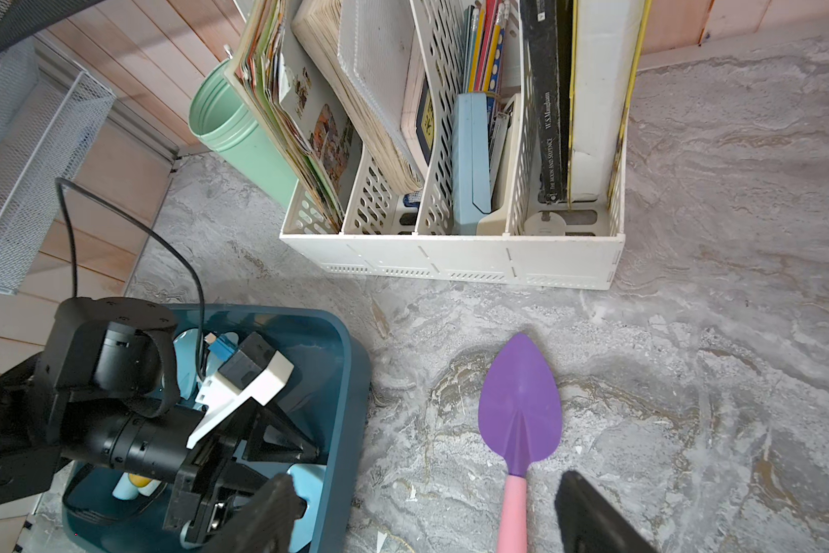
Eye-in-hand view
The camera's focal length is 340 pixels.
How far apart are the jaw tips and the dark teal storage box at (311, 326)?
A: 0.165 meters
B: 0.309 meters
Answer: B
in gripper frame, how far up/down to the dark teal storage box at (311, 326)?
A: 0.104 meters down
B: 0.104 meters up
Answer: A
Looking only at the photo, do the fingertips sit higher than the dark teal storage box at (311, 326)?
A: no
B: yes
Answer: A
